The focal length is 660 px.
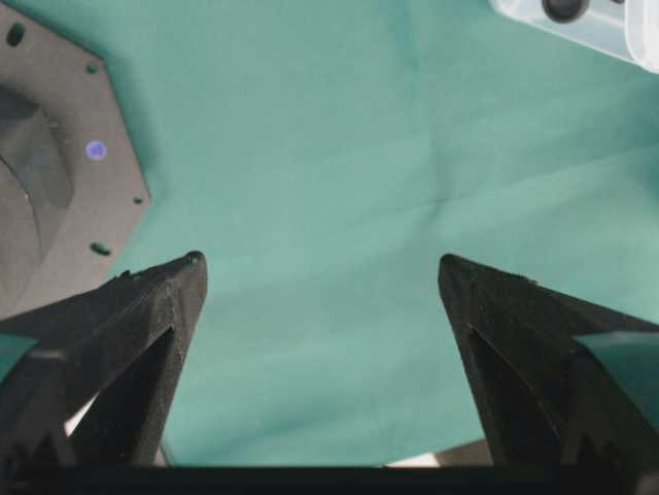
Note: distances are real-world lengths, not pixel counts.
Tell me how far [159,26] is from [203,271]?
0.794 ft

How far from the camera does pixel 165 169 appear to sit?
0.40 m

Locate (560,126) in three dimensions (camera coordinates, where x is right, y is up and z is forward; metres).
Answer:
(0.160, 0.077, 0.433)

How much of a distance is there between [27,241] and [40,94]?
0.09 meters

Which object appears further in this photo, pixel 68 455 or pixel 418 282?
pixel 418 282

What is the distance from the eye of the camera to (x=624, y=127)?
0.44 meters

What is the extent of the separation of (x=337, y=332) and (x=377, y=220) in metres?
0.09

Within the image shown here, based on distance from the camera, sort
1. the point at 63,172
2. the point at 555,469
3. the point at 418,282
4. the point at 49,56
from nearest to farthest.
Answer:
the point at 555,469
the point at 49,56
the point at 63,172
the point at 418,282

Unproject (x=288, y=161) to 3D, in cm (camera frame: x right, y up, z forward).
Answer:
(-1.8, 5.1, 41.0)

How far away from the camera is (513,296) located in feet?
0.41

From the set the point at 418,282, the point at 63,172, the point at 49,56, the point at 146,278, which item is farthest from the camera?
the point at 418,282

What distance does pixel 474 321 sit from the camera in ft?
0.46

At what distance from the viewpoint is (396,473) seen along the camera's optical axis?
0.08m

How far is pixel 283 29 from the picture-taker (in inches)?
14.72

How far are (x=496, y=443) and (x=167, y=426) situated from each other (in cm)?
39.9

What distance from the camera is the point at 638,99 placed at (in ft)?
1.42

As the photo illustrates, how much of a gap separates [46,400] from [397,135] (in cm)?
34.8

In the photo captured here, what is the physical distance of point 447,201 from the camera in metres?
0.44

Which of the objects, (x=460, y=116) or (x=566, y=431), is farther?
(x=460, y=116)

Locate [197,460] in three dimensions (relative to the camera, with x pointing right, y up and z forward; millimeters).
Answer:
(-93, -168, 504)

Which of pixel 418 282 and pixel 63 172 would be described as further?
pixel 418 282

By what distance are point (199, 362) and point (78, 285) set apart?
0.339 ft

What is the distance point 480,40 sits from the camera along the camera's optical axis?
39.7cm
